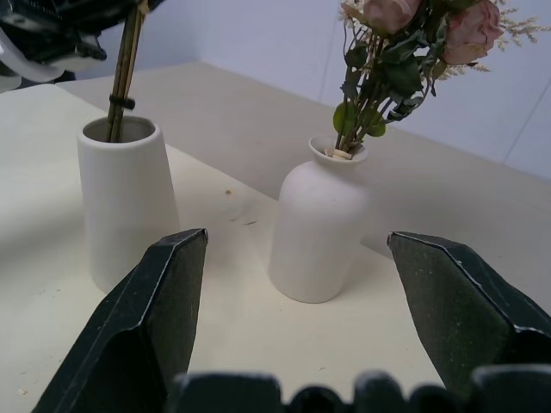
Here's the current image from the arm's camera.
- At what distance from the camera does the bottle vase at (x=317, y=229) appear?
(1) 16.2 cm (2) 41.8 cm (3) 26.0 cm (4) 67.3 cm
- (3)
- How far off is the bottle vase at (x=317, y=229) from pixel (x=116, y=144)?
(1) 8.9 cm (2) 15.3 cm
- (2)
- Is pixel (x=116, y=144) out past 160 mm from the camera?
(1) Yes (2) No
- (1)
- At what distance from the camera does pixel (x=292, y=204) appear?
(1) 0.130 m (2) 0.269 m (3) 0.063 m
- (2)
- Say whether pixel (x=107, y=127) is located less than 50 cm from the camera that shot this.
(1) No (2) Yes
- (2)
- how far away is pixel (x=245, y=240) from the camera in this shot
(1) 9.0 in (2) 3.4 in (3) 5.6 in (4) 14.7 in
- (4)
